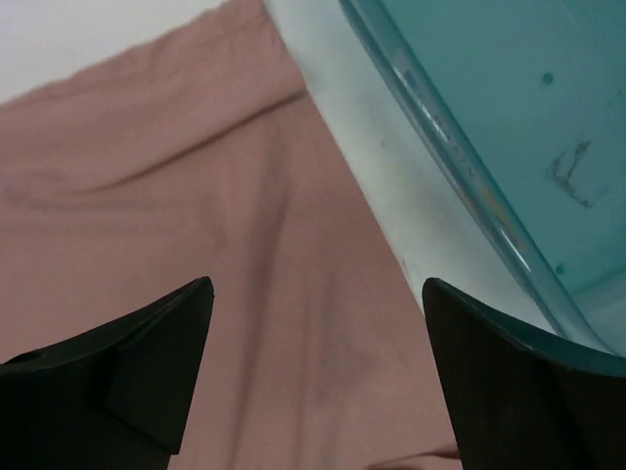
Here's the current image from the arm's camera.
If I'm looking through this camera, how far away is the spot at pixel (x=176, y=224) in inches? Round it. 10 inches
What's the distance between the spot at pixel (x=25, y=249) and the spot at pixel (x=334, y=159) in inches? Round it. 8 inches
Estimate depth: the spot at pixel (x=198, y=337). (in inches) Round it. 5 inches
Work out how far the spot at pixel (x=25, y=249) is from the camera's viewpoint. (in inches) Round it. 9 inches
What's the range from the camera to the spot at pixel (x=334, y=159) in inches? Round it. 10 inches
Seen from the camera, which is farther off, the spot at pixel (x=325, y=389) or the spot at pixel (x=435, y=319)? The spot at pixel (x=325, y=389)
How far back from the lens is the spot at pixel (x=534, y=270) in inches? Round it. 7 inches
